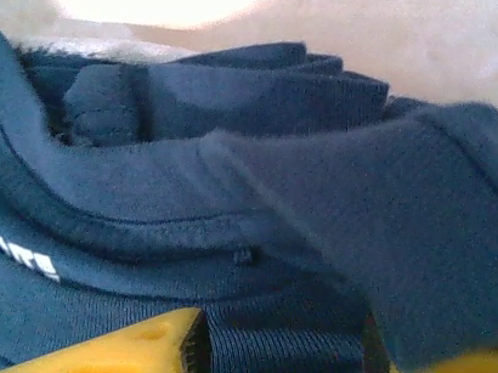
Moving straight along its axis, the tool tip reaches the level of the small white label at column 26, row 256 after 3 cm.
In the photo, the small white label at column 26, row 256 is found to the left of the gripper.
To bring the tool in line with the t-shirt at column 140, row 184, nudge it left.
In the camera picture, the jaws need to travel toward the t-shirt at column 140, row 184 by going up.
